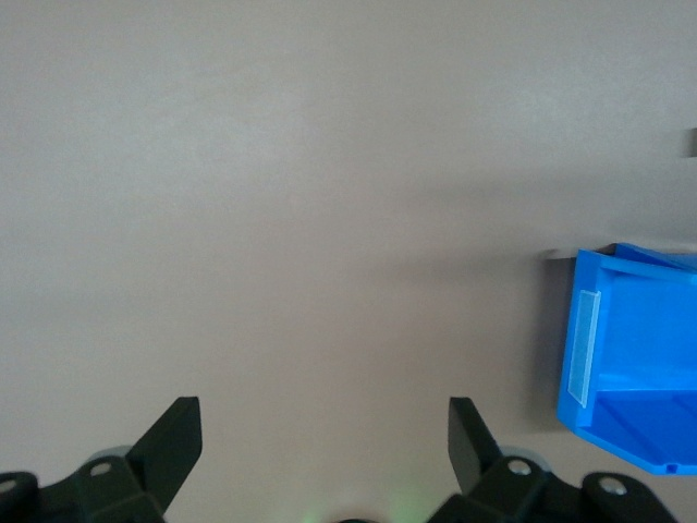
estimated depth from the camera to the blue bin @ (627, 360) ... 60.5 centimetres
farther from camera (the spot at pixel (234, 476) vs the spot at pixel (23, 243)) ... the spot at pixel (234, 476)
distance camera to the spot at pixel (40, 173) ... 55.3 centimetres
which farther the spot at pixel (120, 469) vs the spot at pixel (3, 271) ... the spot at pixel (3, 271)
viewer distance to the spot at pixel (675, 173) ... 53.8 centimetres
